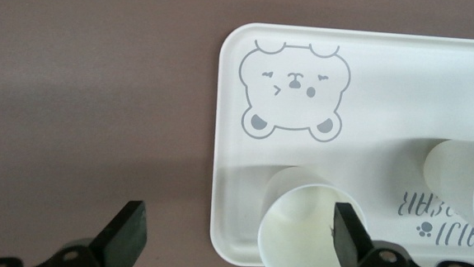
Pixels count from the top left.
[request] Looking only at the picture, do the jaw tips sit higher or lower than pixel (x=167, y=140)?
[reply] The jaw tips are lower in the picture.
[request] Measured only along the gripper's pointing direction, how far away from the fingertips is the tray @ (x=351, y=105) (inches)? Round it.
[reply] Roughly 6 in.
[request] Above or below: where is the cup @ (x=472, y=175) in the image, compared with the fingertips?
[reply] In the image, the cup @ (x=472, y=175) is above the fingertips.
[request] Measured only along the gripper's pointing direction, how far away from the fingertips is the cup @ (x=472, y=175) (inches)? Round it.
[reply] Roughly 3 in.
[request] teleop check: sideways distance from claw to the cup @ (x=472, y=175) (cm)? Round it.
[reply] My estimate is 17 cm right.
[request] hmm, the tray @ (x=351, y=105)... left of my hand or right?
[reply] Going by the photo, right.
